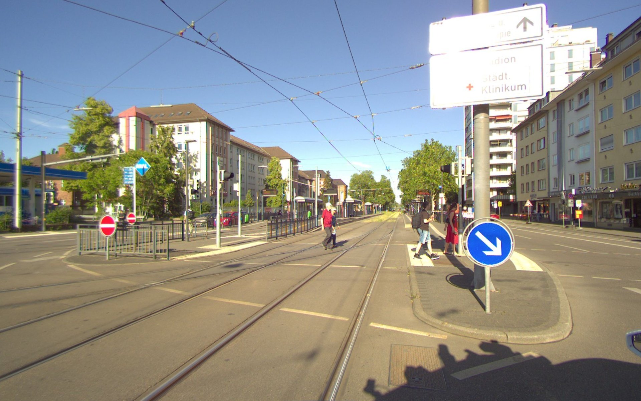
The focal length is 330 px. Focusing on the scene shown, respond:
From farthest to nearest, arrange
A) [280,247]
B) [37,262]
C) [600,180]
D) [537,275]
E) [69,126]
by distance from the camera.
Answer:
[69,126], [600,180], [280,247], [37,262], [537,275]

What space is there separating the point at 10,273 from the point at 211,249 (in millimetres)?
5141

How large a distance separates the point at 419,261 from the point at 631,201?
121ft

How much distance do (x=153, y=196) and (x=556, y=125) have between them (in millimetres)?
56518

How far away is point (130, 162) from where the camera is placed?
44.2m

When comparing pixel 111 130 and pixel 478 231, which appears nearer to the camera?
pixel 478 231

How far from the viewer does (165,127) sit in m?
53.1

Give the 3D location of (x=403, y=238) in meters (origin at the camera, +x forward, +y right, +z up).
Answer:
(15.69, 3.85, -1.62)

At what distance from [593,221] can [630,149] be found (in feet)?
26.5

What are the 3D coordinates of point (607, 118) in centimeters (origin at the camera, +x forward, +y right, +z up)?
(3035, 2630, 746)

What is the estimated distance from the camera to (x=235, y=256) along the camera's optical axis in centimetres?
1015

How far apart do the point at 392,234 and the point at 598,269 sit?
414 inches

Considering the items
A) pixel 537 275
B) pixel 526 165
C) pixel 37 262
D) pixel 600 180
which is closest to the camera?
pixel 537 275

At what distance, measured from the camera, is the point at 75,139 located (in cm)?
5320

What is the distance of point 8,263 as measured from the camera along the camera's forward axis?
8.89 metres

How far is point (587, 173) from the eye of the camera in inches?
1326

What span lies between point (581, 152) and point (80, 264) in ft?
143

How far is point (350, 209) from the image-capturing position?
59.9m

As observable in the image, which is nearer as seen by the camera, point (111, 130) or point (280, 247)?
point (280, 247)

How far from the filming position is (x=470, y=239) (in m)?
4.72

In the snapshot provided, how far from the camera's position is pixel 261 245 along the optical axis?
12956mm

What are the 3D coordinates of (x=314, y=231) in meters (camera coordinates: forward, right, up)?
(20.28, -0.52, -1.69)
